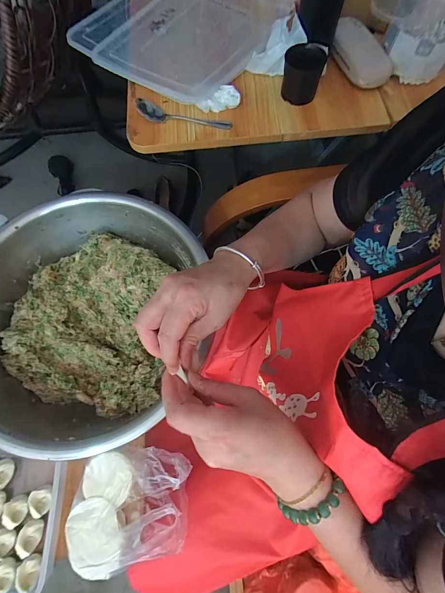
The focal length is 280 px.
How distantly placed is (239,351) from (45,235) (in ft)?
1.313

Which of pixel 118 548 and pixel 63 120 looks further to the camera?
pixel 63 120

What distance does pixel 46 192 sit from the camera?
153.1 centimetres

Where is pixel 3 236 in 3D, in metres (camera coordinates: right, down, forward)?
(-0.352, -0.097, 0.456)

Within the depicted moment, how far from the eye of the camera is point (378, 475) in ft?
0.718

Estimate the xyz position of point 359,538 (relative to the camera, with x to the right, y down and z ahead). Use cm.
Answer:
(11.8, 20.8, 24.6)

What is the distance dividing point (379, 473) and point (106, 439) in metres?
0.302

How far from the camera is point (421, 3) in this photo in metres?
0.473

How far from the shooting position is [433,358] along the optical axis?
225 mm

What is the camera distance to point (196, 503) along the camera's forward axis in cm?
46.6

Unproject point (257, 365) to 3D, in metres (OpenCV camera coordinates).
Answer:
(0.060, 0.121, 0.498)

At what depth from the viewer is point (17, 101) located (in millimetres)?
635

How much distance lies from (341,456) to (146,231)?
1.455 ft

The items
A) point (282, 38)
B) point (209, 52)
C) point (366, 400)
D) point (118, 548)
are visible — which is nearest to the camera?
point (366, 400)

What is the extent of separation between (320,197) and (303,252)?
0.074m

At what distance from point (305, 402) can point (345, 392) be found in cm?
4.3

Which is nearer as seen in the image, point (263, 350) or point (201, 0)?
point (263, 350)

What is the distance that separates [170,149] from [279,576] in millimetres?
751

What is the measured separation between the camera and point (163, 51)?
1.690 ft

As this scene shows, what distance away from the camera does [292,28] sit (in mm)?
450

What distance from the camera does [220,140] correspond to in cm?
46.0

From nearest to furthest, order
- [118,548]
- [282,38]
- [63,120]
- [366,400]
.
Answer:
[366,400]
[118,548]
[282,38]
[63,120]
